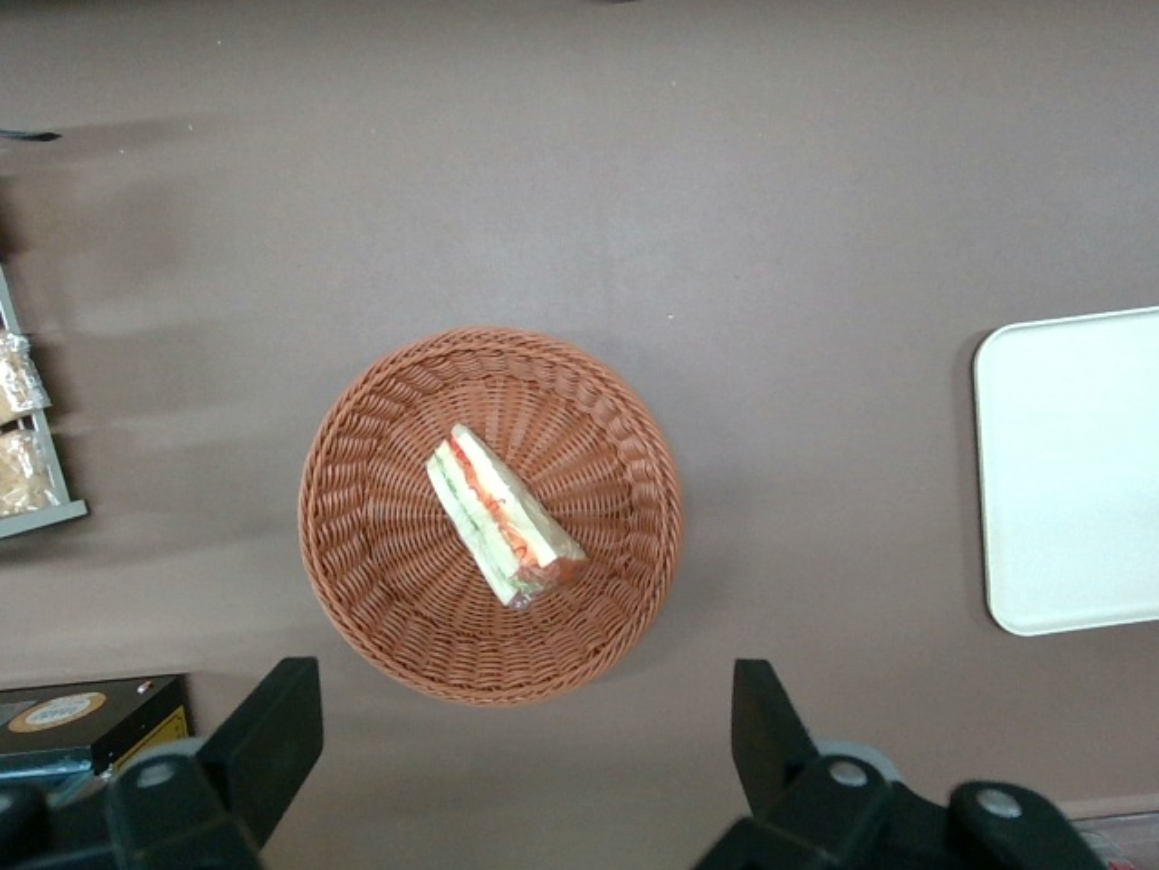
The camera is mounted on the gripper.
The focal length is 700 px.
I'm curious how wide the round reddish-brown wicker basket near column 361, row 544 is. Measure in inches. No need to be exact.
around 11in
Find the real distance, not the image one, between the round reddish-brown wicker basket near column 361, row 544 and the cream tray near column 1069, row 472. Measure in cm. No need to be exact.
around 59cm
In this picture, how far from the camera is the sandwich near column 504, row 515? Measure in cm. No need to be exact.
around 49cm
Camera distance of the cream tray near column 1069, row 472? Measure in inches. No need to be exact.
around 23in
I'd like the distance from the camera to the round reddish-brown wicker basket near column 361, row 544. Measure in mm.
around 576mm
